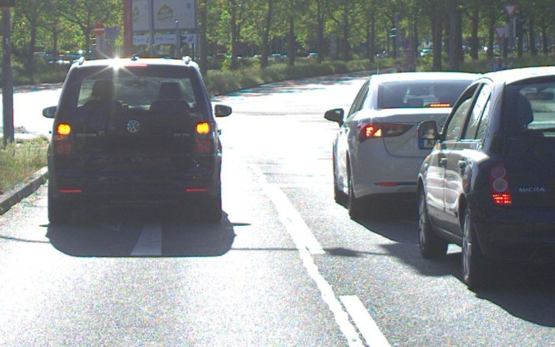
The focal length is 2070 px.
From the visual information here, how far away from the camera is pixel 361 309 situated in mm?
13162

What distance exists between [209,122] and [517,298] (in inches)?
262

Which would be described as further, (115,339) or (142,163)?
(142,163)

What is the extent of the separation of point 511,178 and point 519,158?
0.15m

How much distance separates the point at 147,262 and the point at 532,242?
3.60 metres

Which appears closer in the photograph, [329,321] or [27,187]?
[329,321]

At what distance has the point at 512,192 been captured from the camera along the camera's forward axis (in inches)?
548

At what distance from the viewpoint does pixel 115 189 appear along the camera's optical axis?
65.0 feet

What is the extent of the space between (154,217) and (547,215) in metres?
7.78

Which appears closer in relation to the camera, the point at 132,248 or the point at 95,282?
the point at 95,282

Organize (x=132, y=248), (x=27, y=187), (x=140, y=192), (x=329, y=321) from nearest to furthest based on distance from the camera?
(x=329, y=321)
(x=132, y=248)
(x=140, y=192)
(x=27, y=187)

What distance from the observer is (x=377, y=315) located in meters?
12.8

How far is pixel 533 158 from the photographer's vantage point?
14.0 metres

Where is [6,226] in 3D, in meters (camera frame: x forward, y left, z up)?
(19.91, 2.62, -0.51)

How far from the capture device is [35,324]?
40.6 feet

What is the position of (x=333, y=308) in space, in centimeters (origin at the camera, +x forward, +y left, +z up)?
(1322, -35, -85)

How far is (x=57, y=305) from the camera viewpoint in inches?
528

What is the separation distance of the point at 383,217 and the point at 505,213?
7.04 meters

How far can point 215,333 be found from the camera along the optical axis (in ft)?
39.5

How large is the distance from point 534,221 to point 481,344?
243 centimetres

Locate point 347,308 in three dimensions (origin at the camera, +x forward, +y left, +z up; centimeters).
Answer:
(1324, -44, -85)

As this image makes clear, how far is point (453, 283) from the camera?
15.0m

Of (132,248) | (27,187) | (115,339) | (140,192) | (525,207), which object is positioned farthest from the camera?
(27,187)
